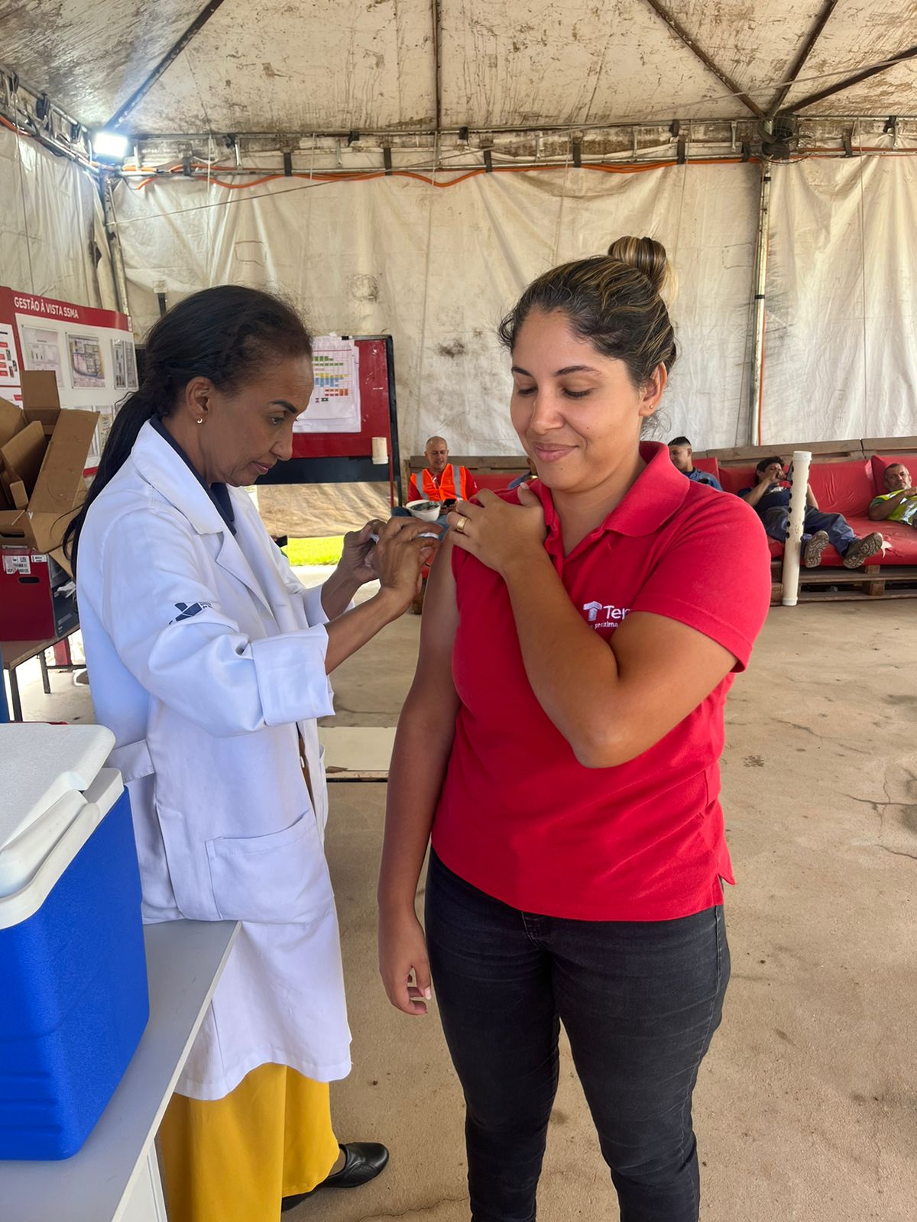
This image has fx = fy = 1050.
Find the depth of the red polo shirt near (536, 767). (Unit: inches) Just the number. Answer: 48.8
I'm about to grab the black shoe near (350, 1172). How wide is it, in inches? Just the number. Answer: 3.0
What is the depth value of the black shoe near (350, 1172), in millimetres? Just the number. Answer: 1810
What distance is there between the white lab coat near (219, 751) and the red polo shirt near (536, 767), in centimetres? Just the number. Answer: 44.1
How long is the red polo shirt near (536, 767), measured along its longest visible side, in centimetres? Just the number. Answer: 56.3
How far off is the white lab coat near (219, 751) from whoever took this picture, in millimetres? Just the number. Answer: 1403
